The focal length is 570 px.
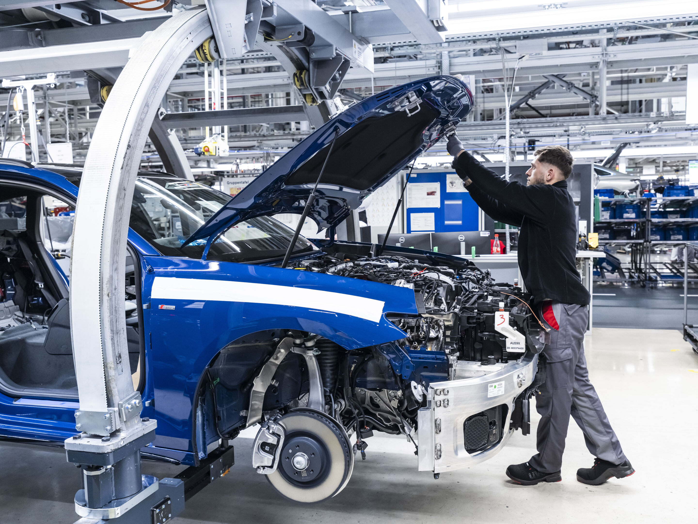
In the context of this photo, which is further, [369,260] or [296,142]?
[296,142]

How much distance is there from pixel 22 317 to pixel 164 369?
74.7 inches

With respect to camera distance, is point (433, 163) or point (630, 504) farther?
point (433, 163)

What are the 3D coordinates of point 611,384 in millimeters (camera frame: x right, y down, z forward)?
(2249, 1053, 4906)

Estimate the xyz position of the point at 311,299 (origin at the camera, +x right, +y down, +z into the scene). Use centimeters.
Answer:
(-14, 15, 221)

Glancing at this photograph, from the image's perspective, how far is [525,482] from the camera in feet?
10.0

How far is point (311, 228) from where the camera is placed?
845 cm

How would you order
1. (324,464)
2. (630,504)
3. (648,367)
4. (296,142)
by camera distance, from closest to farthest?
(324,464) → (630,504) → (648,367) → (296,142)

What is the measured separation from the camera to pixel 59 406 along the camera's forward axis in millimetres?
2598

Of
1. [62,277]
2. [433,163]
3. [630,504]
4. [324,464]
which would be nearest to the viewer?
[324,464]

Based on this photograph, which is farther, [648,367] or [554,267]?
[648,367]

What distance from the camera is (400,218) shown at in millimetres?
8125

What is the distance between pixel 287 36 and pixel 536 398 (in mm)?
2265

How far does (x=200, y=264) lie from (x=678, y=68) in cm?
1079

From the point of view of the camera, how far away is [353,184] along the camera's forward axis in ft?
10.4

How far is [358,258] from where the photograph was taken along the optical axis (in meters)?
3.32

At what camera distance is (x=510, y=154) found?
1262cm

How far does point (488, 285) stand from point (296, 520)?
1.55m

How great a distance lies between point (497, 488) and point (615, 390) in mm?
2230

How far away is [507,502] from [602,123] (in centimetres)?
851

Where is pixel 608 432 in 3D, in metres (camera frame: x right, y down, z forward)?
(1.39, 0.91, 3.06)

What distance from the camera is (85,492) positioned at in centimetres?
195

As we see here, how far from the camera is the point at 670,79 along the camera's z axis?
10.8 m
